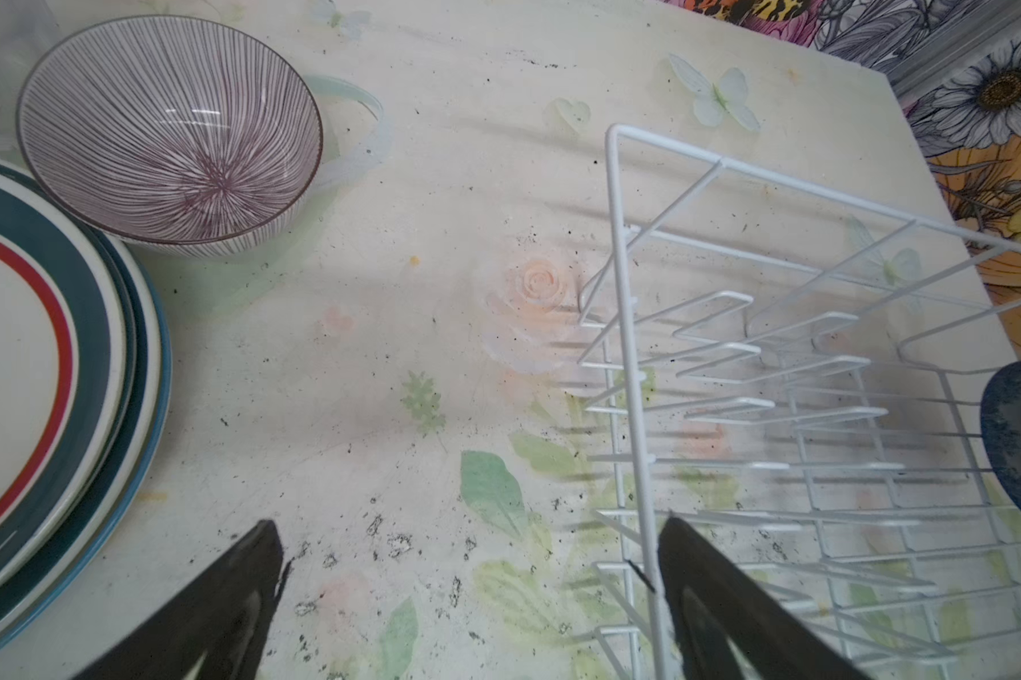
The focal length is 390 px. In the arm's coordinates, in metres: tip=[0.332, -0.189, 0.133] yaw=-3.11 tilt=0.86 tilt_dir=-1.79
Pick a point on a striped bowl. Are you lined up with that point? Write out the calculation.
Striped bowl: at (172, 129)
Going straight down, the gripper lands at: (405, 511)
Gap right in the picture ≈ -0.134 m
Gap up in the picture ≈ 0.177 m
Picture right, in the arm's axes = (cos(yaw), sin(yaw)) = (cos(-3.11), sin(-3.11)) = (-1.000, -0.032)
Picture up, in the arm's axes = (-sin(yaw), cos(yaw)) = (0.032, -1.000)
Move = gap right · picture right + gap up · picture up = -0.134 · (-1.000, -0.032) + 0.177 · (0.032, -1.000) = (0.140, -0.173) m
Goal = tip + move = (0.332, -0.189) + (0.140, -0.173) = (0.472, -0.362) m
Distance to move = √(0.140² + (-0.173)²) = 0.223 m
Lined up (within 0.02 m)? 0.223 ≥ 0.02, so no
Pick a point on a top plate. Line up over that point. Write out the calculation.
Top plate: at (31, 329)
Going straight down, the gripper lands at: (405, 511)
Gap right in the picture ≈ -0.159 m
Gap up in the picture ≈ 0.070 m
Picture right, in the arm's axes = (cos(yaw), sin(yaw)) = (cos(-3.11), sin(-3.11)) = (-1.000, -0.032)
Picture up, in the arm's axes = (-sin(yaw), cos(yaw)) = (0.032, -1.000)
Move = gap right · picture right + gap up · picture up = -0.159 · (-1.000, -0.032) + 0.070 · (0.032, -1.000) = (0.161, -0.065) m
Goal = tip + move = (0.332, -0.189) + (0.161, -0.065) = (0.493, -0.254) m
Distance to move = √(0.161² + (-0.065)²) = 0.174 m
Lined up before the move (within 0.02 m)? 0.174 ≥ 0.02, so no
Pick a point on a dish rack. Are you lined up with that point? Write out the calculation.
Dish rack: at (796, 360)
Going straight down, the gripper lands at: (405, 511)
Gap right in the picture ≈ 0.317 m
Gap up in the picture ≈ 0.099 m
Picture right, in the arm's axes = (cos(yaw), sin(yaw)) = (cos(-3.11), sin(-3.11)) = (-1.000, -0.032)
Picture up, in the arm's axes = (-sin(yaw), cos(yaw)) = (0.032, -1.000)
Move = gap right · picture right + gap up · picture up = 0.317 · (-1.000, -0.032) + 0.099 · (0.032, -1.000) = (-0.314, -0.109) m
Goal = tip + move = (0.332, -0.189) + (-0.314, -0.109) = (0.018, -0.298) m
Distance to move = √((-0.314)² + (-0.109)²) = 0.332 m
Lined up (within 0.02 m)? 0.332 ≥ 0.02, so no
